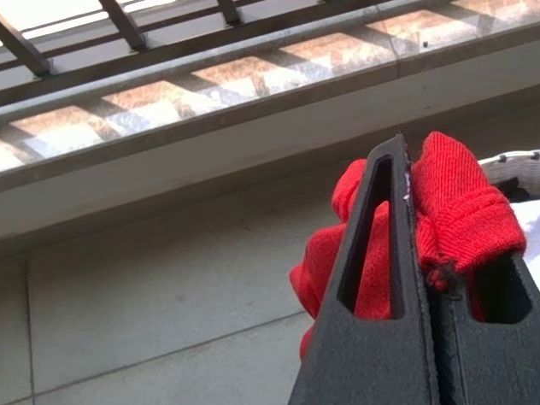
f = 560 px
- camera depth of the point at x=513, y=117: 37.0 in.
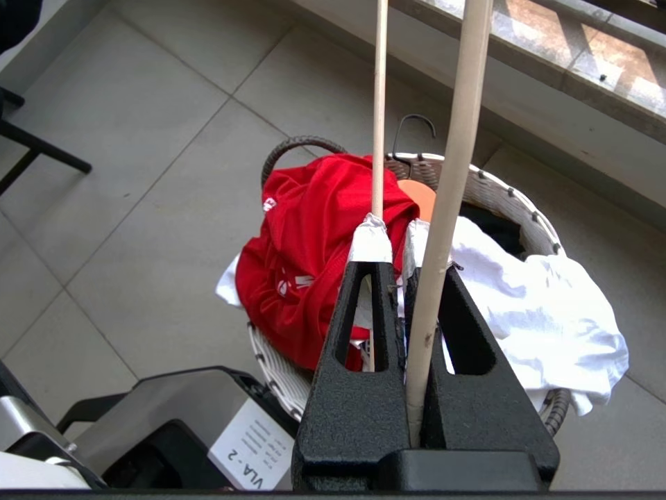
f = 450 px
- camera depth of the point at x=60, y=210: 44.7 in.
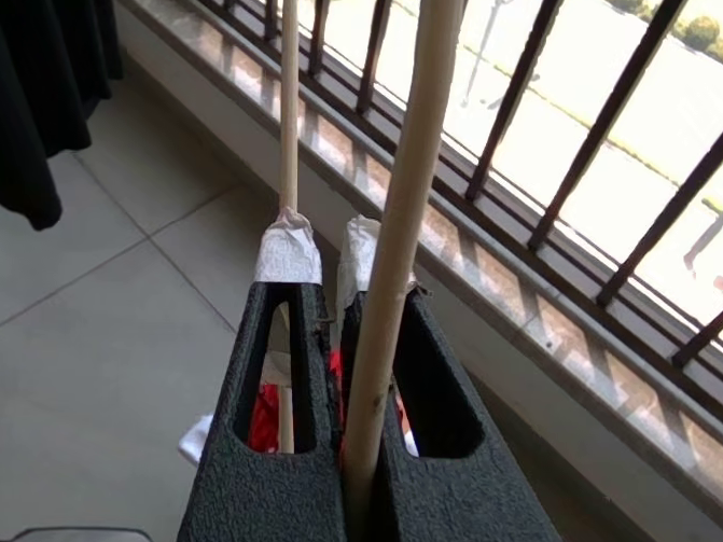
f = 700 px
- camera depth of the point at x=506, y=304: 42.7 in.
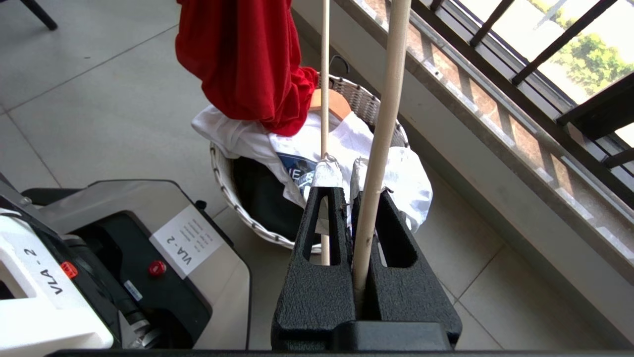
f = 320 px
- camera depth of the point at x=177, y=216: 23.2 in.
